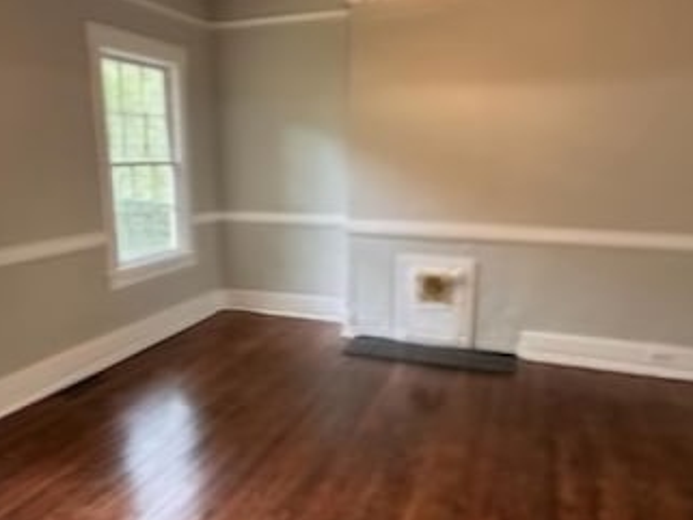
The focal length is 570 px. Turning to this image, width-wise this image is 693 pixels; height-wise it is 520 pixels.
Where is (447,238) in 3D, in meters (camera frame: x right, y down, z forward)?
(0.70, -0.14, 4.11)

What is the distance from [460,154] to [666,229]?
1355 millimetres

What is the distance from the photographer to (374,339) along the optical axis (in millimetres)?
4321

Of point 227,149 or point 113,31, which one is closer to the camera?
point 113,31

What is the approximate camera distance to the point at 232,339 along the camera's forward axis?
442cm

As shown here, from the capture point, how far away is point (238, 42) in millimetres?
4894

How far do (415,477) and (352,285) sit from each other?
6.69 feet

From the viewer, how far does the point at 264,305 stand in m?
5.17

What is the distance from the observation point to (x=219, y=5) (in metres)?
4.88

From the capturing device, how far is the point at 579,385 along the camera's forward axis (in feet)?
11.8

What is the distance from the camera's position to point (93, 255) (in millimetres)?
3714

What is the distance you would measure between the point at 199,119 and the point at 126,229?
123 cm

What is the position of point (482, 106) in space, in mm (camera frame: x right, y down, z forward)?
(880, -994, 3906)

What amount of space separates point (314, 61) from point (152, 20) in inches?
49.7

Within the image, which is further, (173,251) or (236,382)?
(173,251)

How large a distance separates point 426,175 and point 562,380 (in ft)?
5.39

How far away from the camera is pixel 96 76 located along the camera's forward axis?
3.67 metres

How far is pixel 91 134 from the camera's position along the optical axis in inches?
144

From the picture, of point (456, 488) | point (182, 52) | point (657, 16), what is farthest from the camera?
point (182, 52)

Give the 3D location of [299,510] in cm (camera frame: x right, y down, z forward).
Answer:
(-20, 104, 227)

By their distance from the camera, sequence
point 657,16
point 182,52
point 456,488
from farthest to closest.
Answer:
point 182,52 > point 657,16 > point 456,488

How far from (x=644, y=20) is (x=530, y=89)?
698 mm

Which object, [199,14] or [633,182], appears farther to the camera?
[199,14]
